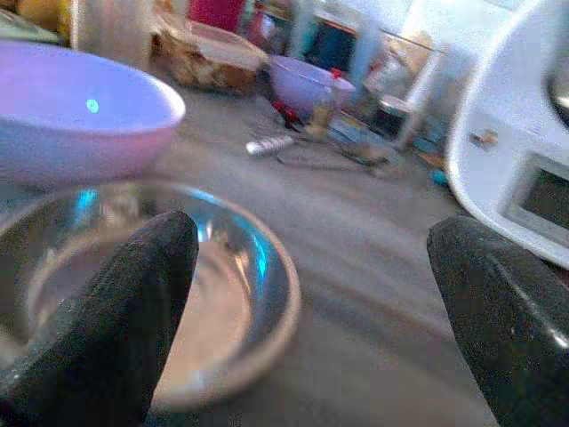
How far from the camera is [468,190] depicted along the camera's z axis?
37.2 cm

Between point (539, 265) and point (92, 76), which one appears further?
point (92, 76)

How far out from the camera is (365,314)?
0.23 meters

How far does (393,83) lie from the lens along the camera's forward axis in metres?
0.55

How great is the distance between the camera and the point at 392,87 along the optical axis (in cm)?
55.2

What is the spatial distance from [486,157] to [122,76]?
356 mm

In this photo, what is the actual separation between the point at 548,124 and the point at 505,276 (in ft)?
1.32

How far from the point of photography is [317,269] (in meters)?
0.25

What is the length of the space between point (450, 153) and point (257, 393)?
0.32 m

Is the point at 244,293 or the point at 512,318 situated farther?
the point at 244,293

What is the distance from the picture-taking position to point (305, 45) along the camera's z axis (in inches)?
23.70

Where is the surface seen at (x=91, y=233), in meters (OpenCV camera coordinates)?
(-0.101, 0.013, 0.187)

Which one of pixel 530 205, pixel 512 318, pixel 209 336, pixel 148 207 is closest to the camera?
pixel 512 318

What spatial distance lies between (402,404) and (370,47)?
539 millimetres

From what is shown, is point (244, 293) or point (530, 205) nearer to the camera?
point (244, 293)

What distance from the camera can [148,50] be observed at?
1.372 ft

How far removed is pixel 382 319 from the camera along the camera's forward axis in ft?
0.74

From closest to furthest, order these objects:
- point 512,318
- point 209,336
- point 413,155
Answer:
point 512,318 < point 209,336 < point 413,155

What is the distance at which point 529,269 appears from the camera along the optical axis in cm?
6.7

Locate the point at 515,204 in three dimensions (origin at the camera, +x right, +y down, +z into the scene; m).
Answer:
(0.236, -0.004, 0.363)

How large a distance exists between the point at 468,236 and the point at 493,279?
15 millimetres

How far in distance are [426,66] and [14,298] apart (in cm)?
56.5

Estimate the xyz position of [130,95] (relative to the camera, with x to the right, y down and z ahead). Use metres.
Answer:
(-0.120, -0.089, 0.282)
